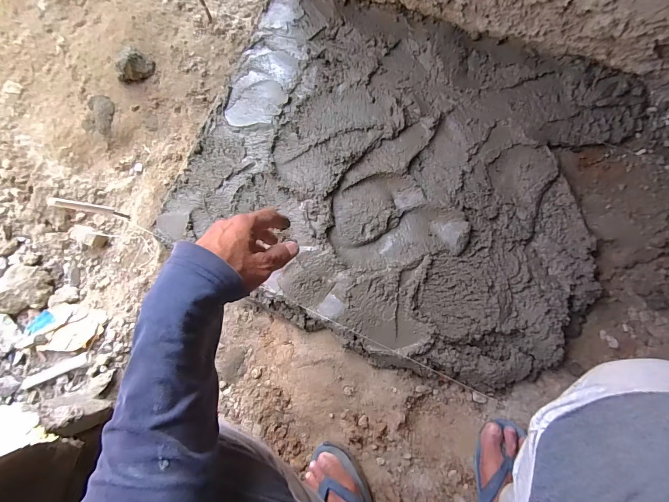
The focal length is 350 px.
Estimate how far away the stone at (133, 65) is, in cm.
78.4
